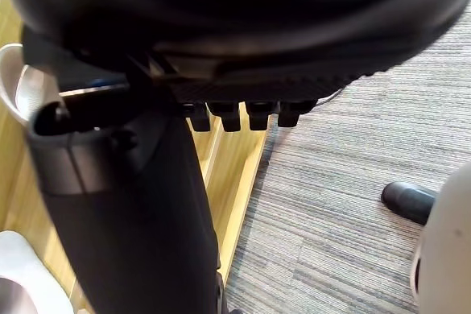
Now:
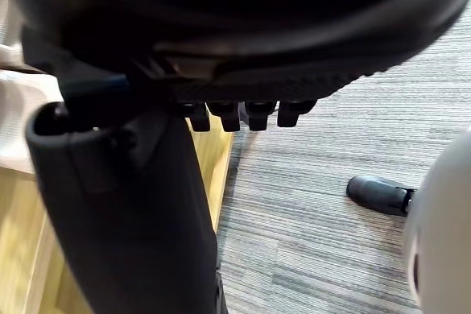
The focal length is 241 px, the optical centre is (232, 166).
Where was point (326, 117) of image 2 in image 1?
[368, 117]
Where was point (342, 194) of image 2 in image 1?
[376, 199]
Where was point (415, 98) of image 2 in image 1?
[470, 105]
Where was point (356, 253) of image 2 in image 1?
[384, 260]
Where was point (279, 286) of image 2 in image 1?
[300, 282]
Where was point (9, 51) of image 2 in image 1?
hidden
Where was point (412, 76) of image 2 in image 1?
[469, 81]
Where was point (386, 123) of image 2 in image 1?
[433, 129]
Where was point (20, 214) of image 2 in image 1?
hidden
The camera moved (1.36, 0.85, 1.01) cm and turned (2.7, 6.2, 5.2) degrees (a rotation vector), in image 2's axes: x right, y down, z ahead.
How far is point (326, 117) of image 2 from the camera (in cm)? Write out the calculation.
Match in image 1: (368, 117)
Lens distortion: small
With the camera's turn undone = (368, 117) rotated by (-2.7, -6.2, -5.2) degrees = (330, 121)
Disparity in x = 330 − 326 = 4 px, too small to triangulate
Depth ≈ 58.0 cm
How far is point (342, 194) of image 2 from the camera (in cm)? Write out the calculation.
Match in image 1: (376, 199)
Lens distortion: small
With the camera's turn undone = (376, 199) rotated by (-2.7, -6.2, -5.2) degrees = (346, 197)
Disparity in x = 346 − 342 = 4 px, too small to triangulate
Depth ≈ 54.0 cm
